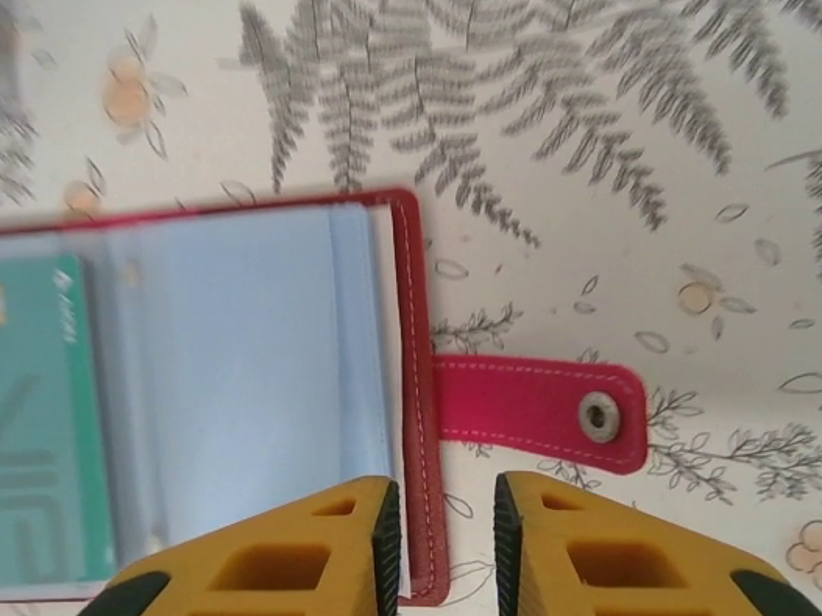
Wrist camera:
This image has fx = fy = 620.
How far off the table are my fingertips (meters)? 0.061
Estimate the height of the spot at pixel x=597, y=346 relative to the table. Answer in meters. 0.000
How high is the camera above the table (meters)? 0.152
